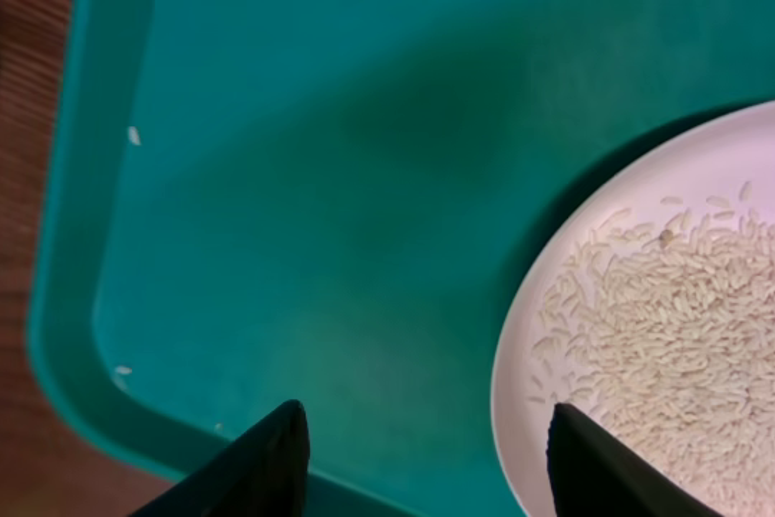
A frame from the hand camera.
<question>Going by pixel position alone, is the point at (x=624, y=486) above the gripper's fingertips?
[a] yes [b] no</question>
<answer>[b] no</answer>
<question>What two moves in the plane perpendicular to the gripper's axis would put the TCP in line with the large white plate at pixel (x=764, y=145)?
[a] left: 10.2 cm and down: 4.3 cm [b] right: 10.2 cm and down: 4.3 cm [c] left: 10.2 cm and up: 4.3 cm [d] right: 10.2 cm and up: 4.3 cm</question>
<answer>[d] right: 10.2 cm and up: 4.3 cm</answer>
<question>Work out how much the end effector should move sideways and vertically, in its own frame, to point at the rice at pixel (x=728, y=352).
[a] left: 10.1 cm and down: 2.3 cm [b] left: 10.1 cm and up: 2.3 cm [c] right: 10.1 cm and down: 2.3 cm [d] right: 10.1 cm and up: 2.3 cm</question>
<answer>[c] right: 10.1 cm and down: 2.3 cm</answer>
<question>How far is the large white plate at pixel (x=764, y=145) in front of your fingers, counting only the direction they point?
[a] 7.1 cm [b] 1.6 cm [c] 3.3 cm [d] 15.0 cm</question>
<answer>[a] 7.1 cm</answer>
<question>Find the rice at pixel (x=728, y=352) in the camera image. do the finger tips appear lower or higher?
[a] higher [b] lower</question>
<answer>[b] lower</answer>
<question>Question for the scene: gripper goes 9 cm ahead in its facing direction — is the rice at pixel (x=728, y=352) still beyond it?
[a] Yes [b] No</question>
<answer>[b] No</answer>
